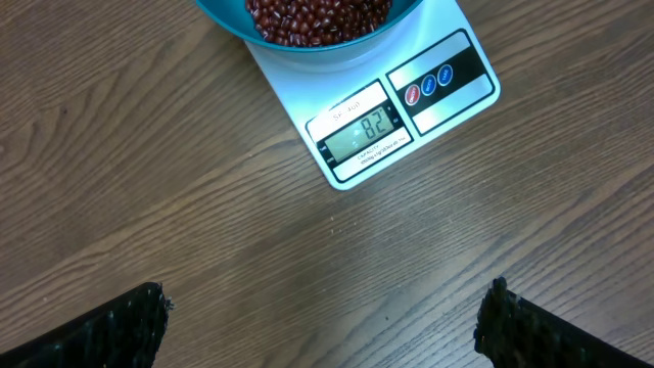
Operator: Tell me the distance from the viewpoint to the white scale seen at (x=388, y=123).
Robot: 259mm
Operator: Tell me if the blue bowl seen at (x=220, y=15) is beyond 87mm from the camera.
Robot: Yes
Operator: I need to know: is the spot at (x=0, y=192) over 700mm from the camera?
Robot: No
